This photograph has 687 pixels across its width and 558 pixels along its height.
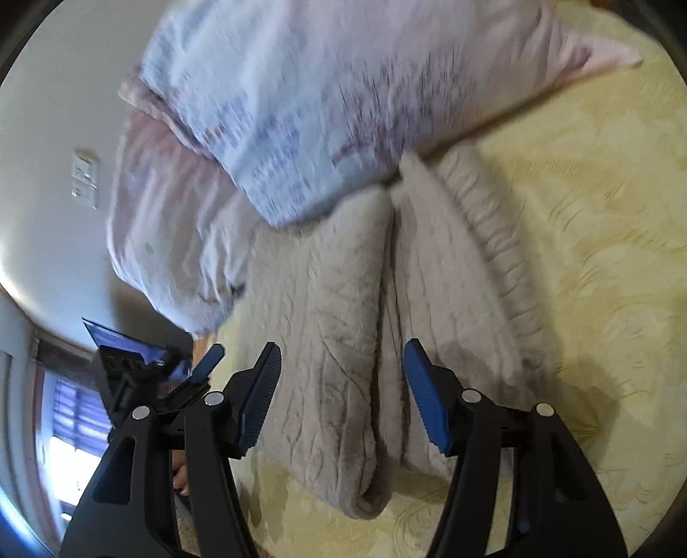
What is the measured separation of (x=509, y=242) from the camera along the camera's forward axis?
0.467 feet

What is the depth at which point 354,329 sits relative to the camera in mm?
165

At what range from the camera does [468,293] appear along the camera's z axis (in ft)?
0.438

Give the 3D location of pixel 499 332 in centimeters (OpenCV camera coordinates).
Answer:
(7.7, 2.6, 11.2)

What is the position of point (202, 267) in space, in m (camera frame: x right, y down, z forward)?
(-0.249, -0.021, 0.422)

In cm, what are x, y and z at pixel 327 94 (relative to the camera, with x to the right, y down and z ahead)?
(-1.1, -14.0, 16.4)

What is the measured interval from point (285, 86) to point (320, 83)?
1.16 inches

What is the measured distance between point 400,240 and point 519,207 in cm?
9.2

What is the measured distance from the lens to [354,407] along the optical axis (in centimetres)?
13.9

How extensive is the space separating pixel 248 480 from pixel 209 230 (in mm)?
375

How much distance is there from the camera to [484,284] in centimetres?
12.8

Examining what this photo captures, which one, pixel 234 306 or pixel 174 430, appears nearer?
pixel 174 430

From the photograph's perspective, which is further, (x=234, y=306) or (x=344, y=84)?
(x=234, y=306)

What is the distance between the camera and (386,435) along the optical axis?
0.131 metres

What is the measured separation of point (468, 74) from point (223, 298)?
50.5 cm

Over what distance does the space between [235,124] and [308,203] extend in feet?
0.372

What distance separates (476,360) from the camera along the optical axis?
0.375 ft

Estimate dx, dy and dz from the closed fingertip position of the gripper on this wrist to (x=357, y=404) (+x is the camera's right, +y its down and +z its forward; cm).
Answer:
(0.7, 3.5, 1.1)

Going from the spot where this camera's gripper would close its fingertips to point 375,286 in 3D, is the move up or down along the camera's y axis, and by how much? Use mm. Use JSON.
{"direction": "up", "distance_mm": 32}

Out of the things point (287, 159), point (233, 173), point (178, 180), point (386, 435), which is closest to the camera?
point (386, 435)

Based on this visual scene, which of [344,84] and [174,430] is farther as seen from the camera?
[344,84]

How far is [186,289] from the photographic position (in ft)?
1.481

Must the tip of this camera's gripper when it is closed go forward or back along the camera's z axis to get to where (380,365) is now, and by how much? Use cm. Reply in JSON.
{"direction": "forward", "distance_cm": 2.7}

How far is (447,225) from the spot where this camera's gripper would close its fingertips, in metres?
0.101

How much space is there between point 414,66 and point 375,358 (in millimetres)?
198

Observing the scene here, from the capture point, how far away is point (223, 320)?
0.553 meters

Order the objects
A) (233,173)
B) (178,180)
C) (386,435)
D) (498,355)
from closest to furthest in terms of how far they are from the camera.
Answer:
(498,355) → (386,435) → (233,173) → (178,180)
